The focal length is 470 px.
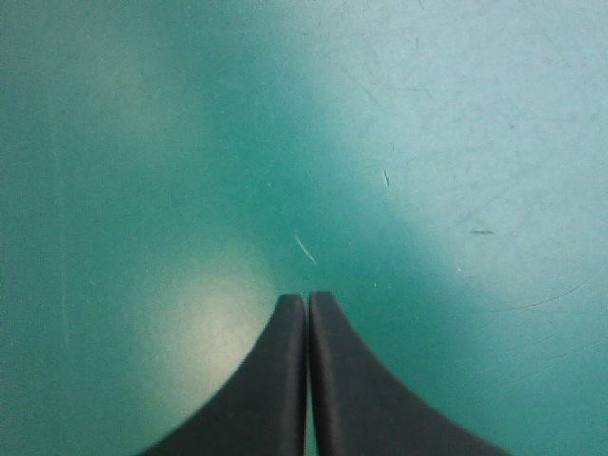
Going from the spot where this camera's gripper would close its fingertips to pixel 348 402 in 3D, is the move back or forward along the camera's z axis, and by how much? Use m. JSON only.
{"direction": "back", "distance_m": 0.049}

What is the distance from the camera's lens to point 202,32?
26.8cm

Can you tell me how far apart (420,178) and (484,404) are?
0.365 feet

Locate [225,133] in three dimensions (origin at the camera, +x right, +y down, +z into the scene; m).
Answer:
(-0.041, -0.040, 0.261)

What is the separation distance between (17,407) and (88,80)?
7.68 inches

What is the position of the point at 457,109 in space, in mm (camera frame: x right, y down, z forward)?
(79, -48, 236)

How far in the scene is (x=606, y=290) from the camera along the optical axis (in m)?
0.216

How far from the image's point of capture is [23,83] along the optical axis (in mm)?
290

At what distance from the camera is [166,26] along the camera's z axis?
27.3cm

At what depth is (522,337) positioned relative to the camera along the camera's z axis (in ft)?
0.727

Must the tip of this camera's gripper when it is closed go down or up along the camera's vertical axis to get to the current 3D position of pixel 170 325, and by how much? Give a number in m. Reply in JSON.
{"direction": "down", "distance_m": 0.035}

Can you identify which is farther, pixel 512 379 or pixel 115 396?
pixel 115 396

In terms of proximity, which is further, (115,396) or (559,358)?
(115,396)

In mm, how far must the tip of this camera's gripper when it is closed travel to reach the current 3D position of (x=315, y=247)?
125

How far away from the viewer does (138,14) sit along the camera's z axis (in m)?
0.278

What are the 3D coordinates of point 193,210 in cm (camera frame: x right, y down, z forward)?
(-5.9, 0.3, 26.1)

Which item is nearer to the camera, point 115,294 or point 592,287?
point 592,287

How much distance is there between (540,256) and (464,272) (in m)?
0.035

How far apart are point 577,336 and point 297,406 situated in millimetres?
194

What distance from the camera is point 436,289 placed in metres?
0.231

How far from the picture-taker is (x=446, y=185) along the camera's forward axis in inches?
9.21

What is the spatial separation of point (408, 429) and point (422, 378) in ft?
0.594

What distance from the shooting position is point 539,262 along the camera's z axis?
223 millimetres

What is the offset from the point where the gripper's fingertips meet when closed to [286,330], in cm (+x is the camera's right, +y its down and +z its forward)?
(-0.4, -0.6, -2.4)

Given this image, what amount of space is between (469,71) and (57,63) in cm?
23.7
